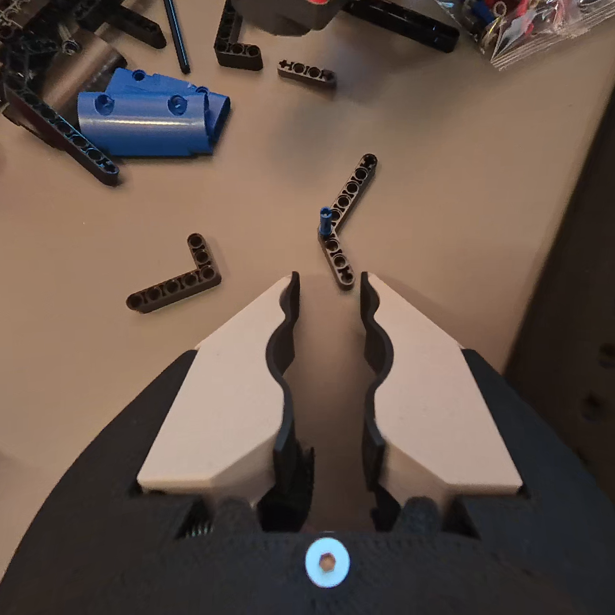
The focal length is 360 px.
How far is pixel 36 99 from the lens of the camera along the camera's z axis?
0.166 meters

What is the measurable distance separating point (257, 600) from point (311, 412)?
104mm

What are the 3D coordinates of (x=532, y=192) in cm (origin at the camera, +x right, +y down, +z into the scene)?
(10.9, -5.5, 16.6)

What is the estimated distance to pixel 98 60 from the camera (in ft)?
0.589

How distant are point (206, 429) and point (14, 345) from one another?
0.136 m

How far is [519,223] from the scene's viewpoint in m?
0.163

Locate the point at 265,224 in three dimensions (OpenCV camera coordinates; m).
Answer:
(-0.019, -0.038, 0.169)

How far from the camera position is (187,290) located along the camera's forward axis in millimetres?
156

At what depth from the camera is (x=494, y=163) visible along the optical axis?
171mm

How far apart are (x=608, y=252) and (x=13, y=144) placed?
274mm

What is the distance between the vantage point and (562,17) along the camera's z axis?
18.1cm

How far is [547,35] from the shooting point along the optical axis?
0.182 metres

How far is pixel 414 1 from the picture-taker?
0.195 m

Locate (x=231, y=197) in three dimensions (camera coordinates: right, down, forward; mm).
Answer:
(-35, -52, 173)

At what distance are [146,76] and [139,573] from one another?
0.205 m

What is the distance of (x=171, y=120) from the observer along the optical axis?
0.166 meters

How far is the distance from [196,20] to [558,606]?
0.261 metres

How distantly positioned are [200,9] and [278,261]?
14.9 cm
